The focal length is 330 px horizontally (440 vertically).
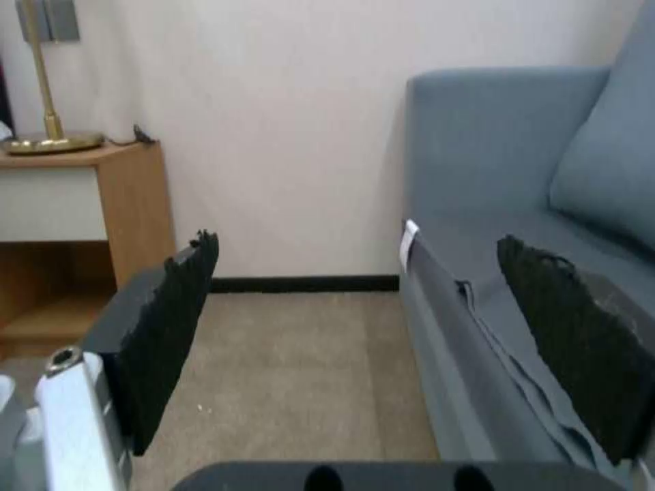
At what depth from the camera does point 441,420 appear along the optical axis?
58.9 centimetres

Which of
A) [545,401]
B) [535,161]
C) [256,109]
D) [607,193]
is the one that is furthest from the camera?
[256,109]

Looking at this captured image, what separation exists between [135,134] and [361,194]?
0.788 metres

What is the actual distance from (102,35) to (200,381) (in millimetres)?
885

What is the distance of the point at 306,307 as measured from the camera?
1160 millimetres

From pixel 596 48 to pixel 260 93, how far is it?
41.62 inches

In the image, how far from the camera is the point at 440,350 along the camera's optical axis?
1.926 ft

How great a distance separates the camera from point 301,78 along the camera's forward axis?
42.11 inches

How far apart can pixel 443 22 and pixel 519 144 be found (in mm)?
363

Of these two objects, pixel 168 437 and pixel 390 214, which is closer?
pixel 168 437

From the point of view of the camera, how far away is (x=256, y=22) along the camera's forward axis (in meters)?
1.030

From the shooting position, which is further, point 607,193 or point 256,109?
point 256,109

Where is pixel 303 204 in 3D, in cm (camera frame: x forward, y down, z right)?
(117.6, -11.1, -9.0)

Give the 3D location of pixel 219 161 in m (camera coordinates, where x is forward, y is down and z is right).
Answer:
(1.146, -0.222, -0.378)

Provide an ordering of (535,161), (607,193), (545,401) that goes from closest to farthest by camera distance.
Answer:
(545,401)
(607,193)
(535,161)

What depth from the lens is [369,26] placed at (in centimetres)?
102.3

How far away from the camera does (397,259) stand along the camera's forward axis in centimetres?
122.4

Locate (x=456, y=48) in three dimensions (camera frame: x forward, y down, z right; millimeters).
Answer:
(1031, -466, 400)

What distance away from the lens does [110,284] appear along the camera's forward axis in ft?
3.855

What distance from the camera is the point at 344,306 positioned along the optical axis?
1165 mm

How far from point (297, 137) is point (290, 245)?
29.0cm

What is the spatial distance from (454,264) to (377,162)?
58.8 centimetres

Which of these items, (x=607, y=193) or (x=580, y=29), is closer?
(x=607, y=193)
